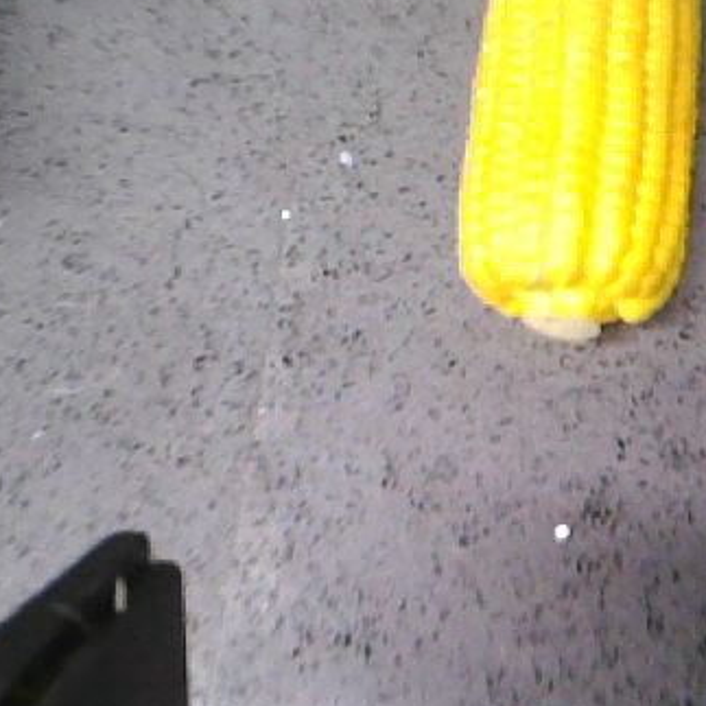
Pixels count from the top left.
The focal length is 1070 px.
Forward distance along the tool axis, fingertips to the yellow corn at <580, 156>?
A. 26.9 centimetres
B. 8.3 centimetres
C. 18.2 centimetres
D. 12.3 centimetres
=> D.
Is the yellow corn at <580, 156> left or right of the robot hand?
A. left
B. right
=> B.
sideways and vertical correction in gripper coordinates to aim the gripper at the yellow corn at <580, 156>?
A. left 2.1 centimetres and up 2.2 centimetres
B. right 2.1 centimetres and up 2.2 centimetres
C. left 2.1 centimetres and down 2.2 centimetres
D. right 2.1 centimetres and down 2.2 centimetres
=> B.
